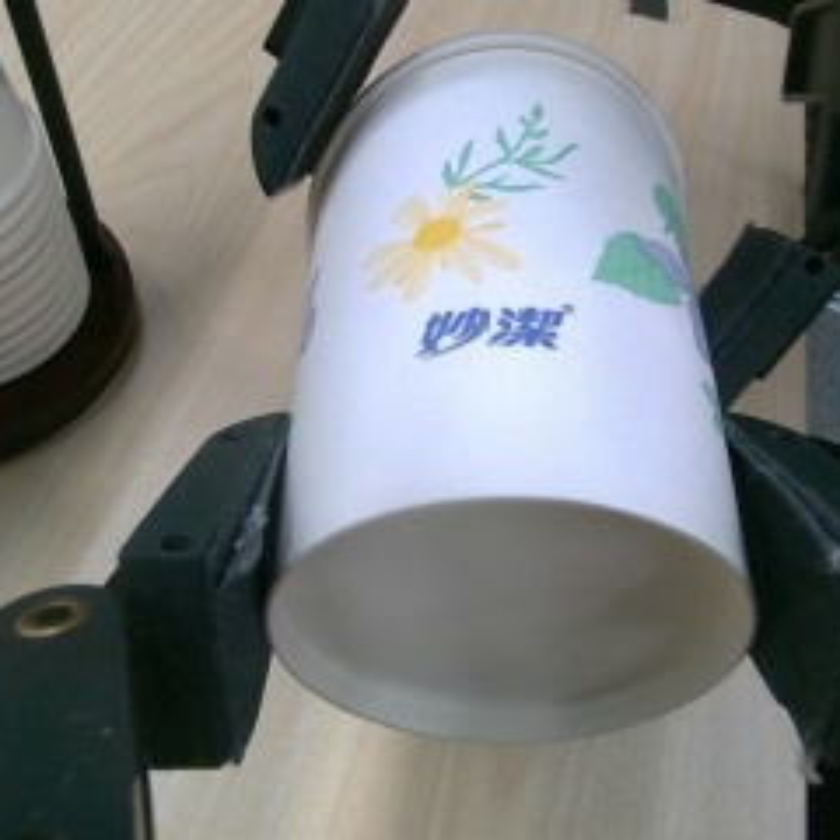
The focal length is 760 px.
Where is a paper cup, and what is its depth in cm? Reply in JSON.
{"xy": [512, 603], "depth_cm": 7.5}
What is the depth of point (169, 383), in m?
0.227
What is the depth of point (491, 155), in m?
0.088
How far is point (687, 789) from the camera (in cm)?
18.2
